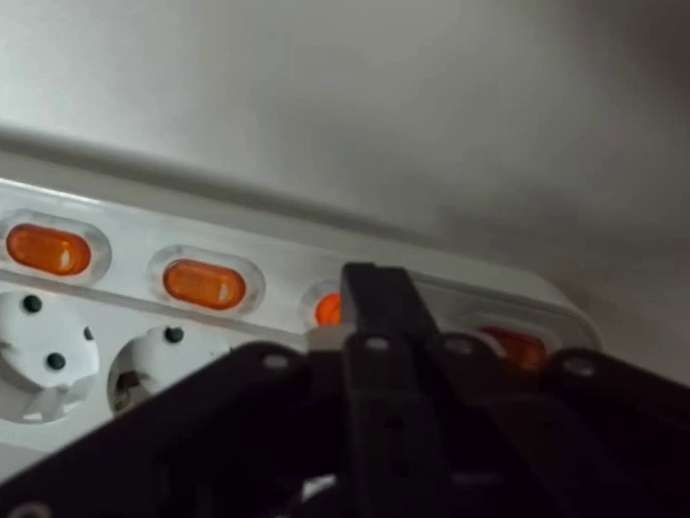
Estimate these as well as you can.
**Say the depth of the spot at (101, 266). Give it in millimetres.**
188 mm

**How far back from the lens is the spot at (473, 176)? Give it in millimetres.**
231 mm

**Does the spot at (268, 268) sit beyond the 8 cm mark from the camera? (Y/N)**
Y

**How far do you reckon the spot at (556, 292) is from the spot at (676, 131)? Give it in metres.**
0.062 m

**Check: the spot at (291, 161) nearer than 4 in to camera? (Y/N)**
N

